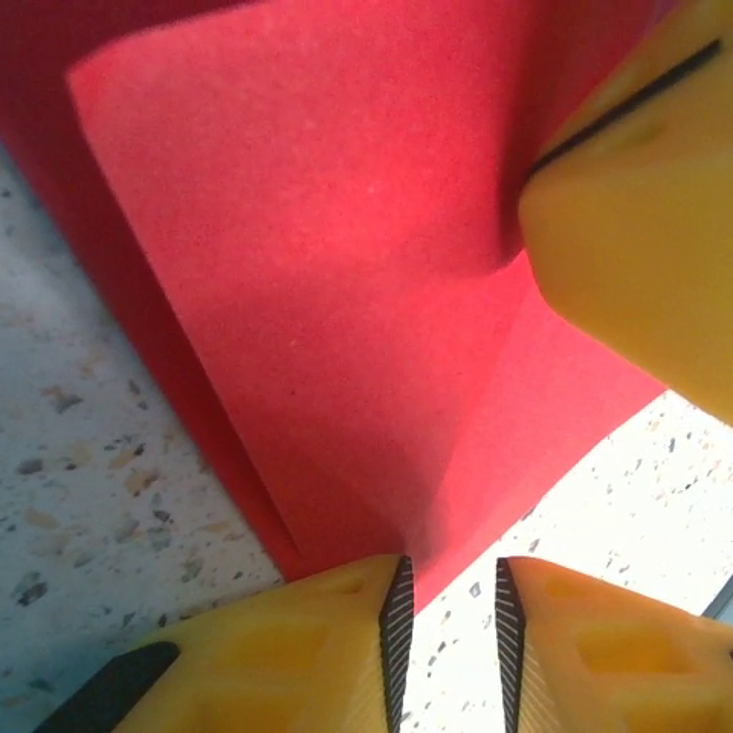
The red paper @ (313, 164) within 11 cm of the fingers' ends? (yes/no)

Yes.

